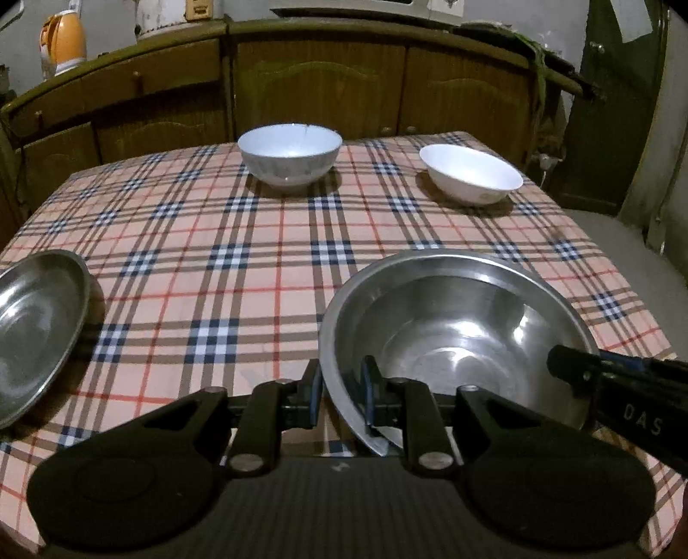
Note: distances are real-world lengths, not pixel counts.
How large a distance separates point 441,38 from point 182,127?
0.609 meters

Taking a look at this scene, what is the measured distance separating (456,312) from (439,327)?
0.016 meters

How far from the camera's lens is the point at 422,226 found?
347mm

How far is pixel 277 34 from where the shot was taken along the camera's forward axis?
19.03 inches

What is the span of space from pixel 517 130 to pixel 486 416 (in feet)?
2.748

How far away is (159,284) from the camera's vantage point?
0.843ft

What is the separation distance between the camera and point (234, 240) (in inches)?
12.07

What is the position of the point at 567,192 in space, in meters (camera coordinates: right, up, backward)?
(1.219, 0.552, -1.365)

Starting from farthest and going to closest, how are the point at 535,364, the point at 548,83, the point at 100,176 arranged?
1. the point at 548,83
2. the point at 100,176
3. the point at 535,364

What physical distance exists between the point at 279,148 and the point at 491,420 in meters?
0.415

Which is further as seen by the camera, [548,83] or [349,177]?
[548,83]

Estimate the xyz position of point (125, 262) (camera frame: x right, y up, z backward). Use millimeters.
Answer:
(-223, 32, -274)

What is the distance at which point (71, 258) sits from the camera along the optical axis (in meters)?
0.231

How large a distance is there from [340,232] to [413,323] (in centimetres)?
15.6

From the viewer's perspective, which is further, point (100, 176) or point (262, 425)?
point (100, 176)

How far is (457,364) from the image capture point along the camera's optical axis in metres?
0.192

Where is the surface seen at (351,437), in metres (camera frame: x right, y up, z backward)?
(0.005, -0.085, -0.177)

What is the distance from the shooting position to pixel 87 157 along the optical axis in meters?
0.574

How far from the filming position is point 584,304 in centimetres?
26.8

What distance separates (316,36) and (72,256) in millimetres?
593

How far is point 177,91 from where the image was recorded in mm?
536

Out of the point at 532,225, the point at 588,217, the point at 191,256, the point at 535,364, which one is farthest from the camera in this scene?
the point at 588,217

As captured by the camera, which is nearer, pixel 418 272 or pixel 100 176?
pixel 418 272
